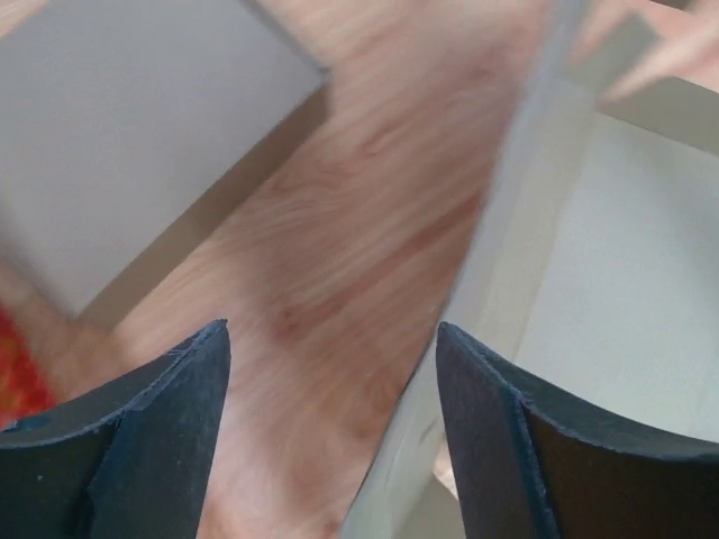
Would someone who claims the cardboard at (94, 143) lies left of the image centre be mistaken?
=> no
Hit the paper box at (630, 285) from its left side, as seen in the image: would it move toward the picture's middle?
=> no
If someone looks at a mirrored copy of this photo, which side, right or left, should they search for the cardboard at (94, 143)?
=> right
